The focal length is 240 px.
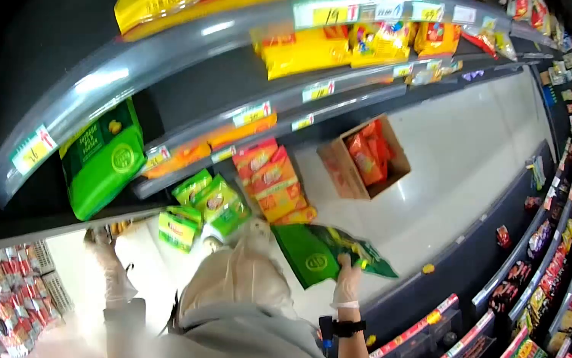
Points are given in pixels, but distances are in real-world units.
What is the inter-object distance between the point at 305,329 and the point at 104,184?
1.496 feet

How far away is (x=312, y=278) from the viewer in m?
0.489

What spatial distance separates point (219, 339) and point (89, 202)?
369 mm

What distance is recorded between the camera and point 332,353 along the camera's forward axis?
401mm

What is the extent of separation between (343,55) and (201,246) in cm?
111.4

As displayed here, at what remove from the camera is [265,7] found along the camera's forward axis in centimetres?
18.5

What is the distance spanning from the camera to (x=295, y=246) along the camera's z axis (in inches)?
22.34

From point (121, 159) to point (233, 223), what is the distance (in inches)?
34.43

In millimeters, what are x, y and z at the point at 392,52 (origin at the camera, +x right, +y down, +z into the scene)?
(273, -330, 496)

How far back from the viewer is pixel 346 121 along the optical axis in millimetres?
1226

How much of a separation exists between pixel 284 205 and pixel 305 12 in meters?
1.031

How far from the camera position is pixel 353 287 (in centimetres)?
44.9

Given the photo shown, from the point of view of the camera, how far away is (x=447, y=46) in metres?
0.528

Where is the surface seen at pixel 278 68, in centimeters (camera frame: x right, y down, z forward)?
(-1.7, -23.4, 45.9)

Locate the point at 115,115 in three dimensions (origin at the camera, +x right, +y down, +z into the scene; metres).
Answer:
(-0.344, -0.134, 0.370)

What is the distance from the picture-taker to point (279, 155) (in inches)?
46.35

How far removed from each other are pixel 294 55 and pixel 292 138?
78.0 centimetres

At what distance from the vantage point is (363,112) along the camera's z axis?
50.16 inches
